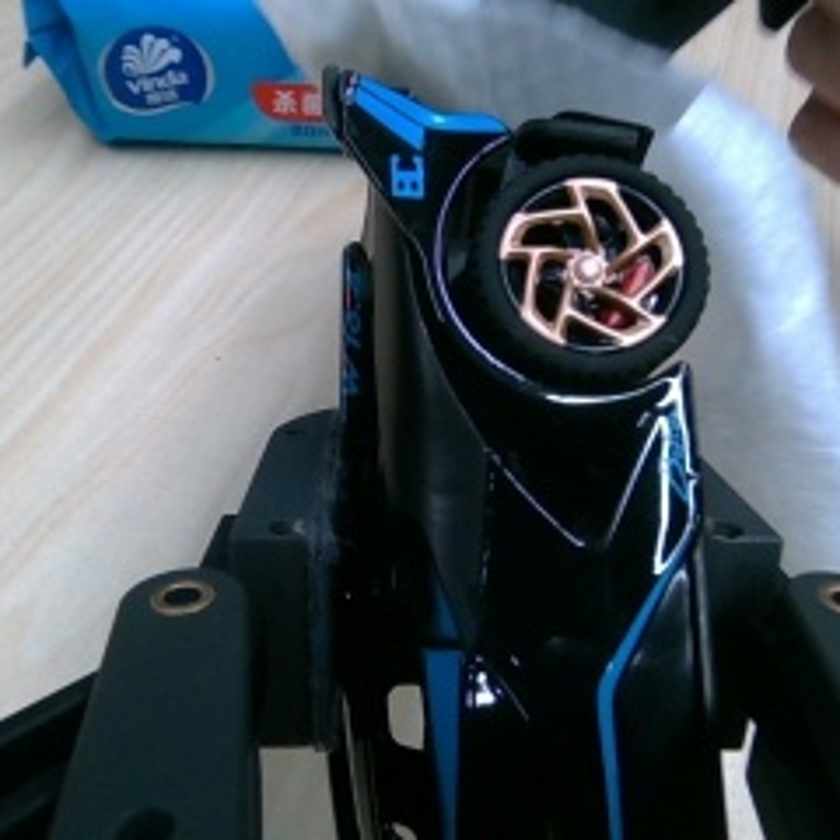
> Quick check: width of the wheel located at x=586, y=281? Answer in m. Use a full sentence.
The wheel located at x=586, y=281 is roughly 0.022 m across.
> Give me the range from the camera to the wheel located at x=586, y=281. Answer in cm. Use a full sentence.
Seen from the camera, the wheel located at x=586, y=281 lies at a depth of 7.4 cm.
